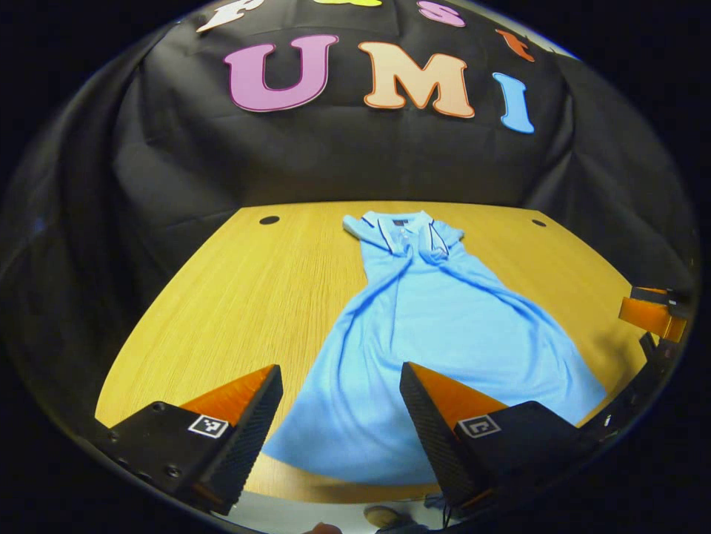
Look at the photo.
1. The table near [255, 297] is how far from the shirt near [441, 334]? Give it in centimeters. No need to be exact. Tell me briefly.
I get 25 cm.
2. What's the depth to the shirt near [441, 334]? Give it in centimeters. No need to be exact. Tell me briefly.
The depth is 25 cm.
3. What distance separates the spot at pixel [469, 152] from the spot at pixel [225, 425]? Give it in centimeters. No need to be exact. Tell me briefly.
I'd say 78 cm.
